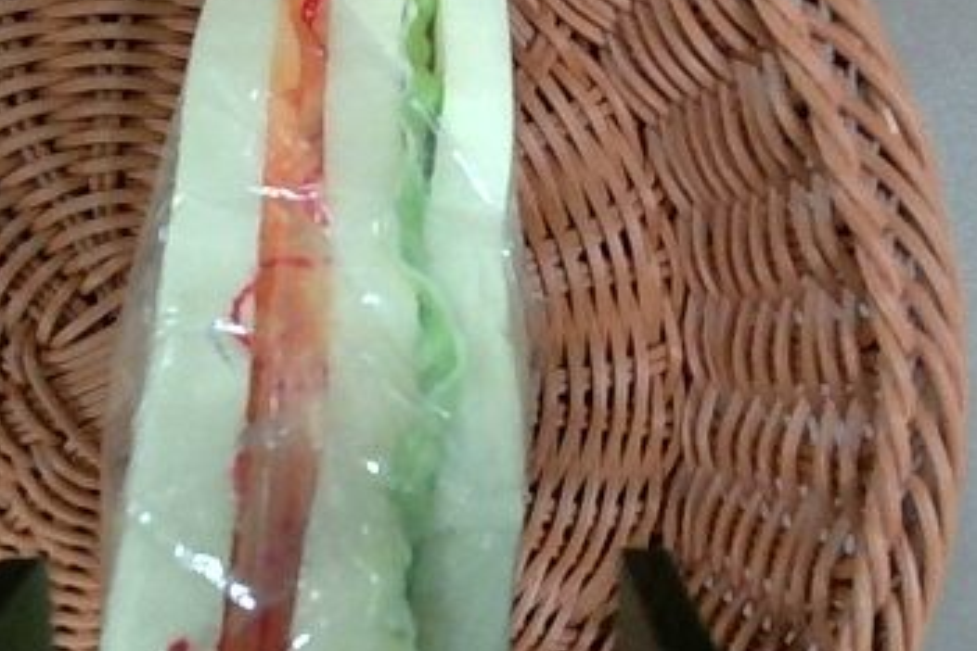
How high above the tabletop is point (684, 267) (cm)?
1.5
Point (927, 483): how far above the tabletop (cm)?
5.8
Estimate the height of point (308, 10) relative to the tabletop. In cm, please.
5.3
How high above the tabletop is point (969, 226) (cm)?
0.0
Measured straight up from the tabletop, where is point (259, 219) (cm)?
8.0
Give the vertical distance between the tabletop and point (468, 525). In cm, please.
10.2
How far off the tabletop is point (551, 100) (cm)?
1.8
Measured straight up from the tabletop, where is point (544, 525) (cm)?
1.6
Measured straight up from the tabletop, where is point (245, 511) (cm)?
10.9
